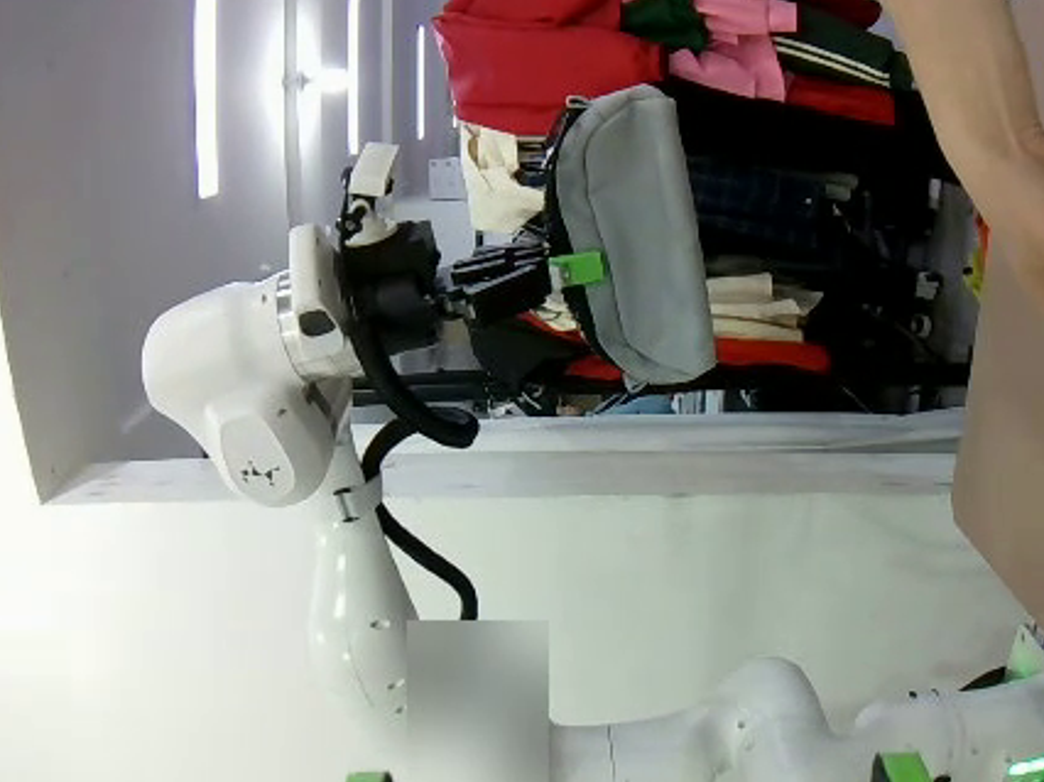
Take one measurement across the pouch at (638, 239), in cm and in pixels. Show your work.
Physical span ≈ 8.7 cm
Edges: (573, 252), (696, 228)
Span in pixels = √((696 - 573)² + (252 - 228)²) = 125 px
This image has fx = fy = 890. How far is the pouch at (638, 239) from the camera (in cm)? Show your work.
Depth = focal length · physical span / span in pixels = 890 · 8.7 / 125 = 61.9 cm
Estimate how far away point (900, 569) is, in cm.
198.9
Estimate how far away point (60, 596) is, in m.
1.953
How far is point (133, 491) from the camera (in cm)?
190.1
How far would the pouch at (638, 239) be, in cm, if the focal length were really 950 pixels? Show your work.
Depth = focal length · physical span / span in pixels = 950 · 8.7 / 125 = 66.1 cm
